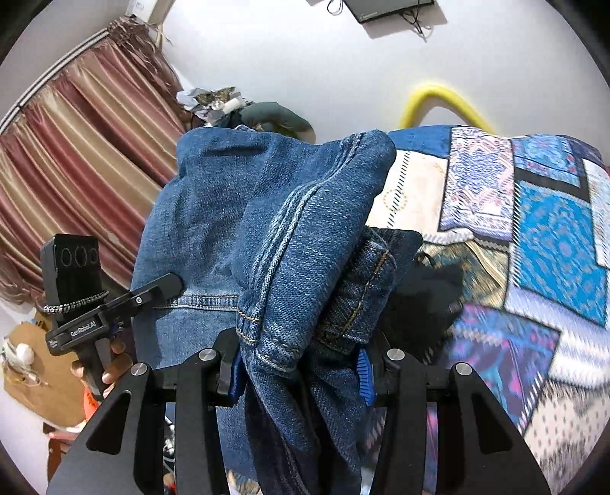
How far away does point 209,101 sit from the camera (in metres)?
1.46

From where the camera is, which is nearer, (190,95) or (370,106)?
(370,106)

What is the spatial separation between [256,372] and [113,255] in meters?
1.76

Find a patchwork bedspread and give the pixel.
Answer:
[533, 236]

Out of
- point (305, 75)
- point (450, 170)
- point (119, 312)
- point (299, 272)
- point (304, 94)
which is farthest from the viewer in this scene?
point (304, 94)

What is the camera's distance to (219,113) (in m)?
1.29

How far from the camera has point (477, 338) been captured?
0.22 metres

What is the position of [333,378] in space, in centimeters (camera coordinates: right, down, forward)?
(1.5, 5.3, 8.7)

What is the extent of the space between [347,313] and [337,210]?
38 millimetres

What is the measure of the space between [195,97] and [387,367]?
2081 millimetres

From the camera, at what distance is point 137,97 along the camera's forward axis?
1.18 m

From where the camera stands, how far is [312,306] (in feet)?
0.25

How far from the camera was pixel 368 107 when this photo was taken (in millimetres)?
1134

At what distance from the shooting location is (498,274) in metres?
0.24

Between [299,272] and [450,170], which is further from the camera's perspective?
[450,170]

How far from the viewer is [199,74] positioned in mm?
1376

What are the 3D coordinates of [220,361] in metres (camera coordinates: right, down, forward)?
(-0.029, 0.041, 0.078)

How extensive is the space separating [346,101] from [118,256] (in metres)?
1.82

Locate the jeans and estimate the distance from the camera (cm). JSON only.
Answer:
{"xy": [305, 243], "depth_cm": 8.1}

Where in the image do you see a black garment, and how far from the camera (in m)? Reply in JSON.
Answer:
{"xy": [422, 297], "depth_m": 0.272}
